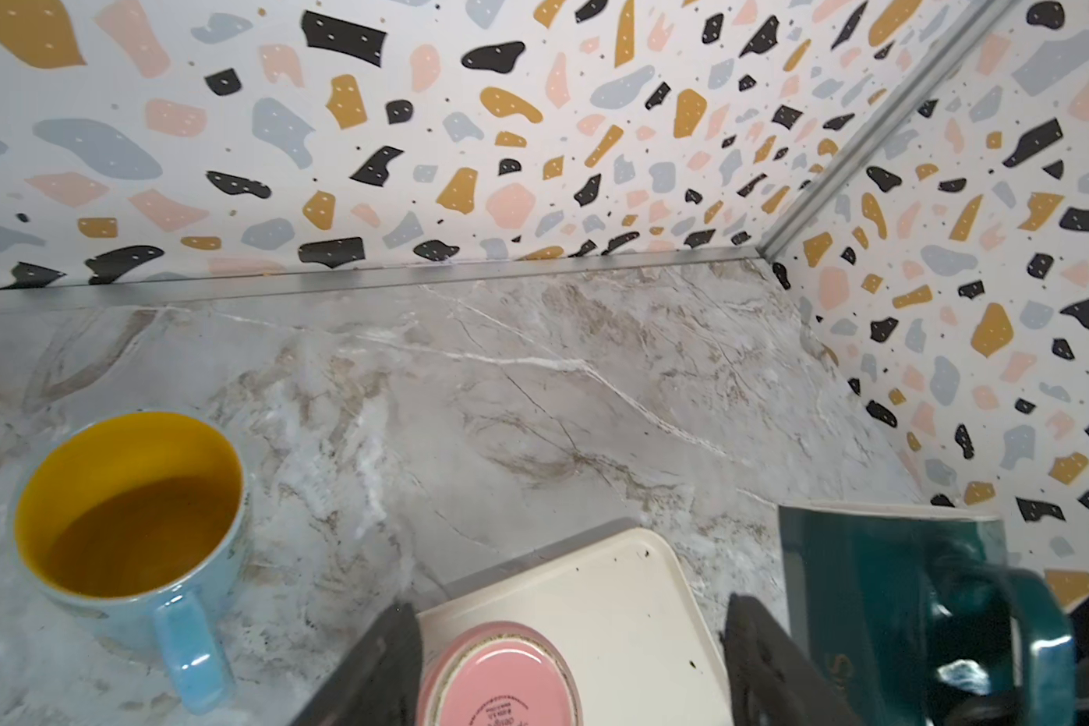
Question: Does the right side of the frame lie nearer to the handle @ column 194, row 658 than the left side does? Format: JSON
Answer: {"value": "no"}

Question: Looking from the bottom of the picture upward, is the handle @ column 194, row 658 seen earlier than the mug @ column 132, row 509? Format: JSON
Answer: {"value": "yes"}

